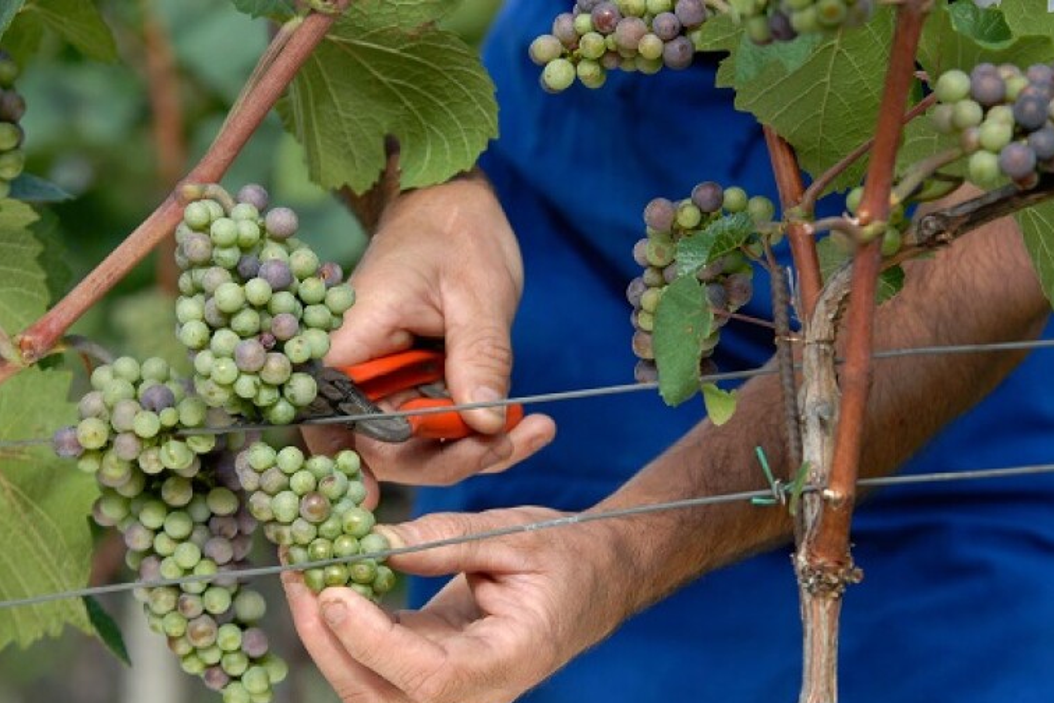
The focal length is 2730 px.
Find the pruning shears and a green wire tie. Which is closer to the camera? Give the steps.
Pruning shears: pixel (391, 382), depth ≈ 145.0 cm
Green wire tie: pixel (781, 487), depth ≈ 126.5 cm
Comparison: 126.5 < 145.0
Closer to the camera: green wire tie
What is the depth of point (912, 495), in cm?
166.5
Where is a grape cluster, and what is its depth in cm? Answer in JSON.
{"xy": [177, 522], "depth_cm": 131.9}
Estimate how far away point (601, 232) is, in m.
1.78
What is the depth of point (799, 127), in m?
1.28
